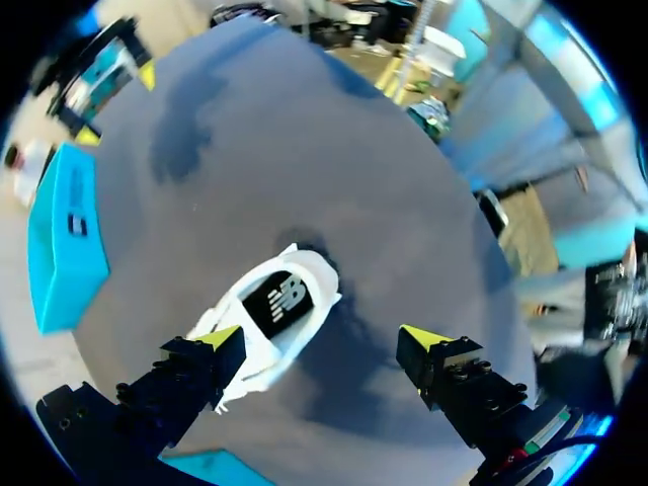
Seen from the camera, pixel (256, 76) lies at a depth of 32.2 cm.
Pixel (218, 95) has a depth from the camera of 31.2 cm.
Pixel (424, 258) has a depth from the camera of 29.4 cm.
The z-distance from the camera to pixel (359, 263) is 28.7 cm.
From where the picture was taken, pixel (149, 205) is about 27.9 cm away.
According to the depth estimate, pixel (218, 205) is 28.6 cm from the camera.
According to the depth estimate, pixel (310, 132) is 30.8 cm from the camera.
